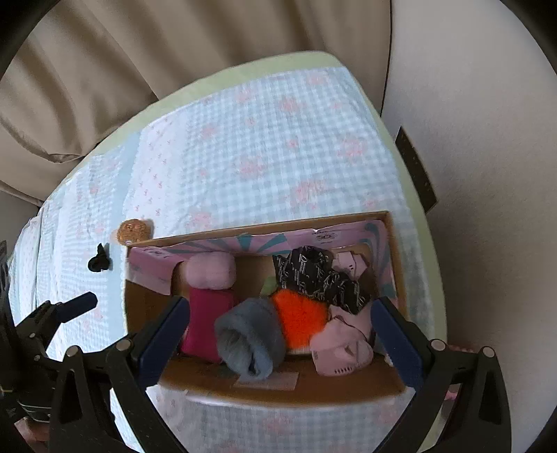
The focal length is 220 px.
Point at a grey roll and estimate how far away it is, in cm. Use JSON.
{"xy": [248, 336], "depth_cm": 18.1}
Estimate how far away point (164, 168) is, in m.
0.39
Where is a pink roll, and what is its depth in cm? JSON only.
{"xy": [211, 270], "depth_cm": 24.0}
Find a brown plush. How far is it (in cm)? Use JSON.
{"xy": [133, 230], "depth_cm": 32.4}
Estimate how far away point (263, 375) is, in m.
0.18
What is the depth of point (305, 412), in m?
0.21
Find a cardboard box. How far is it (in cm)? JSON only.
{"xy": [288, 394], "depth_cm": 15.9}
